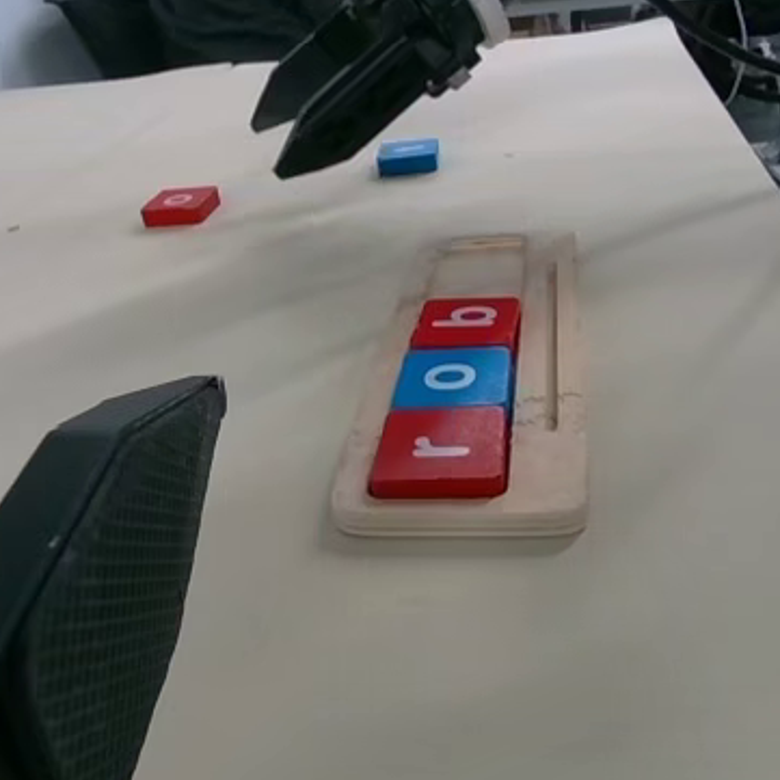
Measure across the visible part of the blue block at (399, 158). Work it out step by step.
Physical span: about 2.9 cm
Opposite edges: (377, 158), (439, 158)
Span in the image = 439 - 377 = 62 px
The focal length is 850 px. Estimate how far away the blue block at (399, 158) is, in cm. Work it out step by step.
Depth = focal length * physical span / span in the image = 850 * 2.9 / 62 = 39.8 cm
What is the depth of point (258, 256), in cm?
33.4
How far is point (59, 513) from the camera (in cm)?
6.4
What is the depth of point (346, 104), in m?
0.33
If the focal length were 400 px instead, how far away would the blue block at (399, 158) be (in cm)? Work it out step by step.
Depth = focal length * physical span / span in the image = 400 * 2.9 / 62 = 18.7 cm
